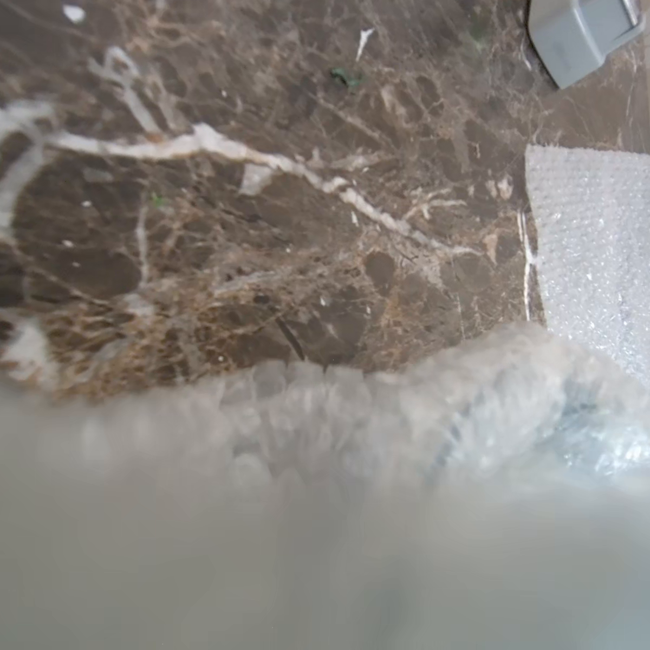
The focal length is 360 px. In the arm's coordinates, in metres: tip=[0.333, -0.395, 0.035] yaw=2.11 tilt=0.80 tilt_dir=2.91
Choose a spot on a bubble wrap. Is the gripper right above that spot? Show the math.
Bubble wrap: at (606, 199)
Where the gripper would land: (267, 504)
Gap right in the picture ≈ 0.277 m
Gap up in the picture ≈ 0.150 m
Picture right, in the arm's axes = (cos(yaw), sin(yaw)) = (cos(2.11), sin(2.11)) = (-0.513, 0.858)
Picture up, in the arm's axes = (-sin(yaw), cos(yaw)) = (-0.858, -0.513)
Move = gap right × picture right + gap up × picture up = 0.277 × (-0.513, 0.858) + 0.150 × (-0.858, -0.513) = (-0.271, 0.161) m
Target = tip + move = (0.333, -0.395) + (-0.271, 0.161) = (0.062, -0.234) m
Length of the move = √((-0.271)² + 0.161²) = 0.315 m
Lined up (within 0.02 m)? 0.315 ≥ 0.02, so no
